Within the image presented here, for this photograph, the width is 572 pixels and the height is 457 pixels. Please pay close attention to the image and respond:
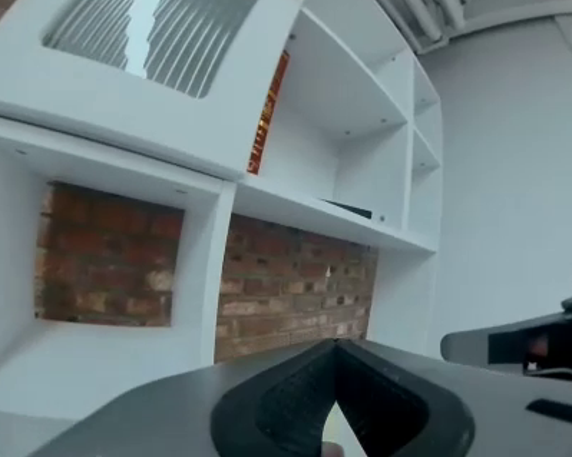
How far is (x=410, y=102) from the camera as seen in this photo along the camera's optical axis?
49.6cm

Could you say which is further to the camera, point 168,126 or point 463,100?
point 463,100

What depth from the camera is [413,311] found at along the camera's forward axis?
638 millimetres

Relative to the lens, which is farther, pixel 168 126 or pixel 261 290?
pixel 261 290

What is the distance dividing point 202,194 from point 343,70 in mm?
385

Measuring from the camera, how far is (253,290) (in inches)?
22.62

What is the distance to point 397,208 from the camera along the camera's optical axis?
0.468 m

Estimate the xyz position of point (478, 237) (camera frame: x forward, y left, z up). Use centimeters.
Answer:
(69.7, -80.8, -2.9)

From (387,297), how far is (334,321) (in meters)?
0.225

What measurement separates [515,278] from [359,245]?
0.666m

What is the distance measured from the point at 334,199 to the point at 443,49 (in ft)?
4.688

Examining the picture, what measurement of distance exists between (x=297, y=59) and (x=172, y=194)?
14.10 inches

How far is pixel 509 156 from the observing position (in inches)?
24.43

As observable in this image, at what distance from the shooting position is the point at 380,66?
593mm

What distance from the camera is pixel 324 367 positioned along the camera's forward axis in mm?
90

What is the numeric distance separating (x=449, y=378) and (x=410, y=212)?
773 mm

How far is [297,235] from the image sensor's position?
25.88 inches

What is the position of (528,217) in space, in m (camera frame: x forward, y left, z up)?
(0.534, -0.945, 0.060)

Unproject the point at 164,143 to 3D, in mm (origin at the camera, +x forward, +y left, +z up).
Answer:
(175, 106, 72)

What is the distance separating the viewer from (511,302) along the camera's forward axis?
533 mm

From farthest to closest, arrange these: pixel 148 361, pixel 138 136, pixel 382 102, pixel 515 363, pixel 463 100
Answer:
pixel 463 100, pixel 382 102, pixel 148 361, pixel 138 136, pixel 515 363

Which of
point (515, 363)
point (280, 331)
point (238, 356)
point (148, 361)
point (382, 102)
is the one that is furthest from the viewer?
point (280, 331)

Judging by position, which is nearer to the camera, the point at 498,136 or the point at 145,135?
the point at 145,135
